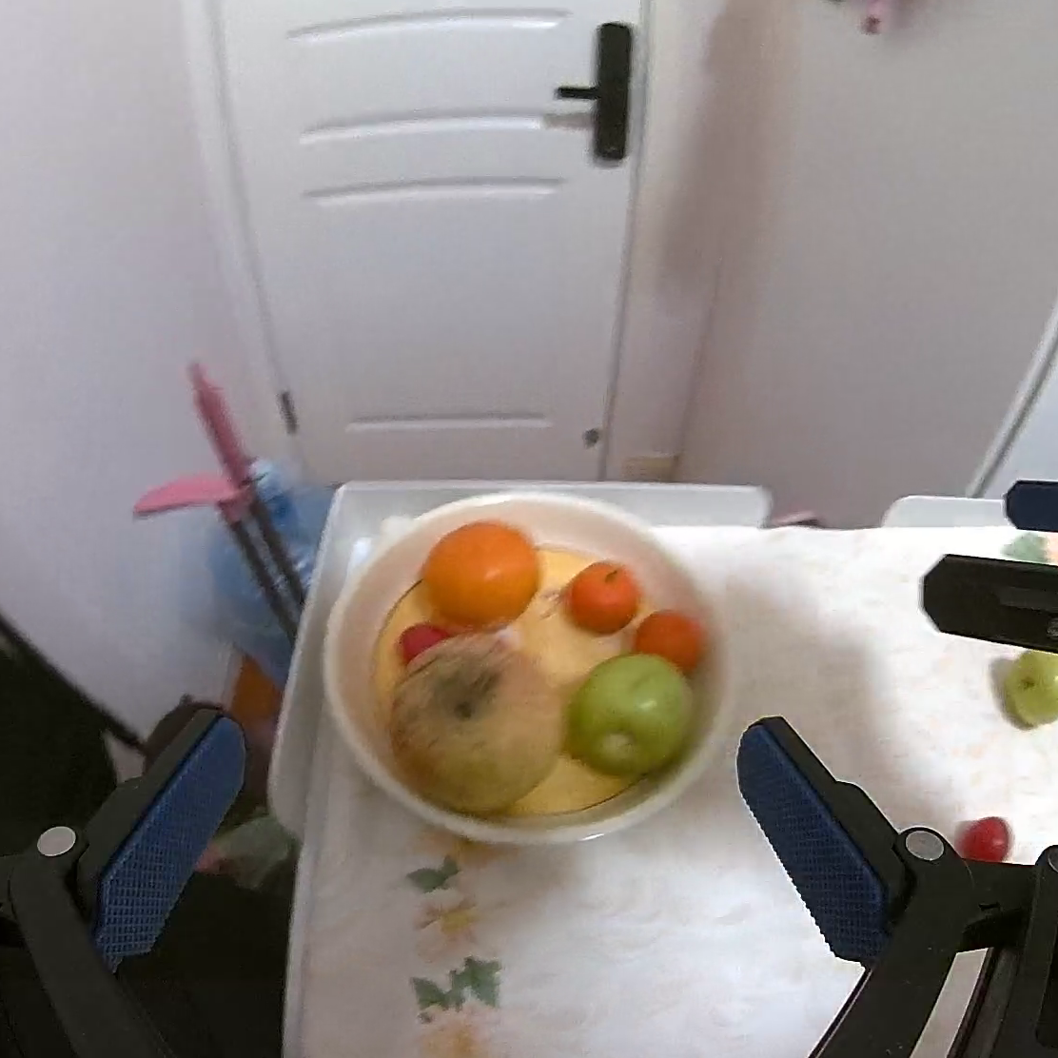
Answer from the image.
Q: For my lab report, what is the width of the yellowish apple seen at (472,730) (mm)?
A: about 68 mm
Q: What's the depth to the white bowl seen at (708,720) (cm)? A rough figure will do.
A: about 25 cm
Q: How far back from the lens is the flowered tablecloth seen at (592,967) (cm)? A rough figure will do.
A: about 20 cm
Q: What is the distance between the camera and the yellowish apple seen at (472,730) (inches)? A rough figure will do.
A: about 9 in
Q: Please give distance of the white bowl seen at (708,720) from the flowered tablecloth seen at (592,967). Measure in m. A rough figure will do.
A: about 0.12 m
